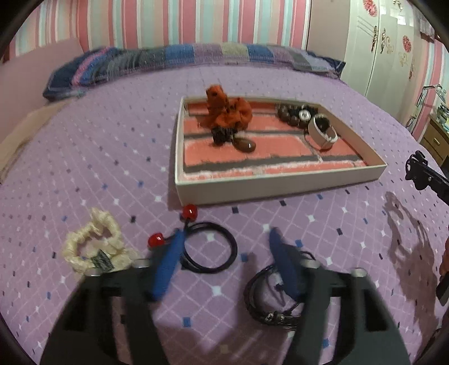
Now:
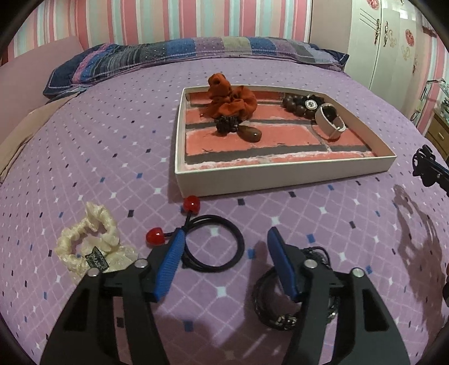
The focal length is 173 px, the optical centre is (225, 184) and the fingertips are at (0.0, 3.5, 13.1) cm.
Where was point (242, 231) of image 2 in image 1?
[235, 237]
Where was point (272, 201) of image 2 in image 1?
[263, 210]
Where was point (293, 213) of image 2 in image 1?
[283, 220]
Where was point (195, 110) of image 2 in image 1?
[193, 120]
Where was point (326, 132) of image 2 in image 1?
[318, 142]
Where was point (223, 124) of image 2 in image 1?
[219, 136]
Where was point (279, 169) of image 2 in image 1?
[271, 180]
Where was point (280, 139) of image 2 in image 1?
[273, 150]
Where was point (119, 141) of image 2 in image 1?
[120, 148]
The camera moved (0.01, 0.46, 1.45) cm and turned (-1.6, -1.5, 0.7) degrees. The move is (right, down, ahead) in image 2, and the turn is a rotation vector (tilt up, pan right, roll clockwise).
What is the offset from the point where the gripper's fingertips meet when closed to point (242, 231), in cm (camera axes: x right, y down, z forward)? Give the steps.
In image 1: (235, 237)
Lens distortion: small
Corrected for the turn = (235, 237) rotated by (1.6, 1.5, -0.7) degrees = (240, 232)
Disparity in x = 240 - 242 = -2 px, too small to triangulate
Depth ≈ 13.9 cm
Right of the camera = (x - centre x) × depth / focal length = (242 - 225) × 13.9 / 173 = 1.4 cm
Down from the camera = (y - centre y) × depth / focal length = (231 - 184) × 13.9 / 173 = 3.8 cm
From the fingertips = (right, down, depth) - fingertips = (1.4, 3.8, 13.9) - (0.0, 3.5, 13.1) = (1.4, 0.3, 0.8) cm
Between the fingers? maybe
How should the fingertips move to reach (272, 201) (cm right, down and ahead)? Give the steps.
In image 1: (263, 210)
Lens distortion: small
Corrected for the turn = (263, 210) rotated by (1.6, 1.5, -0.7) degrees = (268, 205)
Disparity in x = 268 - 272 = -4 px, too small to triangulate
Depth ≈ 15.8 cm
Right of the camera = (x - centre x) × depth / focal length = (272 - 225) × 15.8 / 173 = 4.3 cm
Down from the camera = (y - centre y) × depth / focal length = (201 - 184) × 15.8 / 173 = 1.6 cm
From the fingertips = (right, down, depth) - fingertips = (4.3, 1.6, 15.8) - (0.0, 3.5, 13.1) = (4.3, -1.9, 2.7) cm
Between the fingers? no
